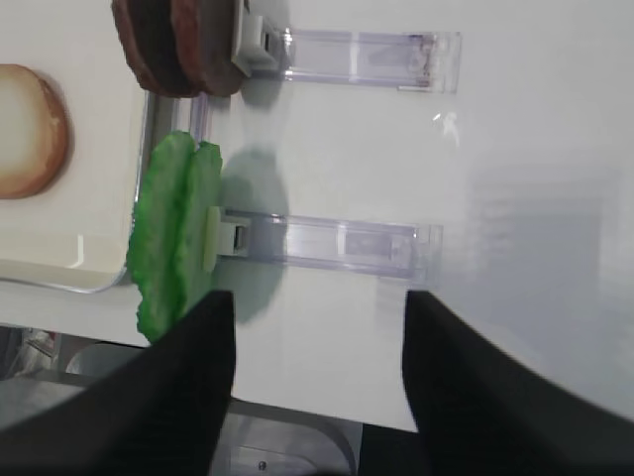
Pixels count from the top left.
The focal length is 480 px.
Tell me the distance from the camera to the point at (279, 29). (in inches) Reply in plain English.
=> The camera sees the point at (279, 29) at a depth of 13.0 in.
Camera distance of the point at (346, 367), in inches? Reply in plain English.
=> The distance between the lens and the point at (346, 367) is 12.6 in.
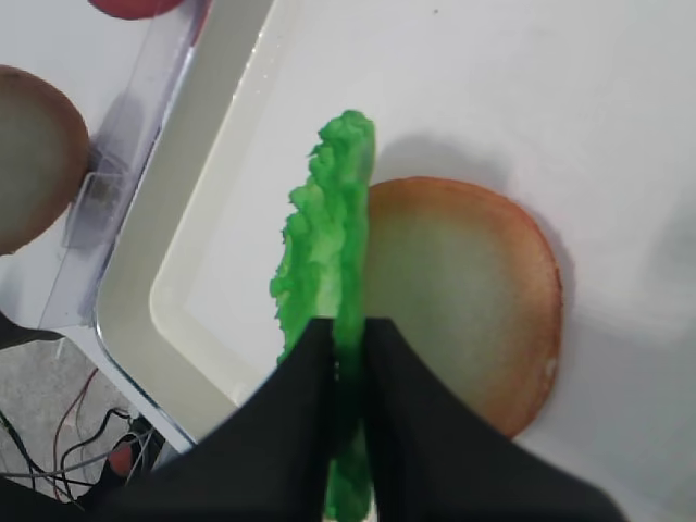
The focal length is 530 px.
Tell me the distance from the camera to the point at (15, 400). (in inches) Reply in plain English.
=> The camera sees the point at (15, 400) at a depth of 69.7 in.
Camera distance of the point at (274, 218), in inches? Reply in plain English.
=> The distance between the lens and the point at (274, 218) is 9.2 in.
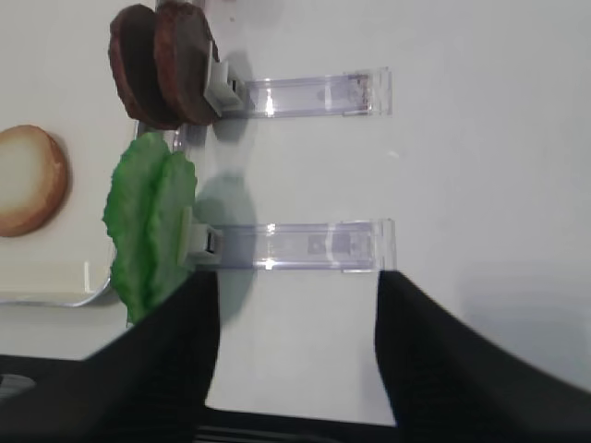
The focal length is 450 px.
Tell me the distance from the camera to the point at (569, 237). (in inches) Reply in plain English.
=> The camera sees the point at (569, 237) at a depth of 11.7 in.
Camera distance of the point at (97, 324), in inches? Reply in plain English.
=> The distance between the lens and the point at (97, 324) is 13.5 in.
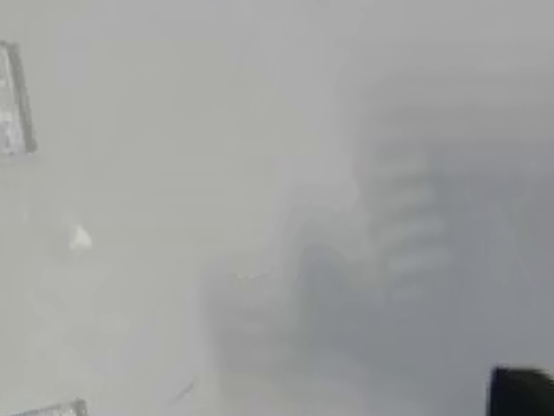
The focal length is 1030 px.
Tell me the distance from the camera to the point at (552, 310). (in inches) Reply in plain English.
=> The camera sees the point at (552, 310) at a depth of 14.0 in.
Camera distance of the point at (395, 81), in inches? Reply in plain English.
=> The distance between the lens and the point at (395, 81) is 14.1 in.
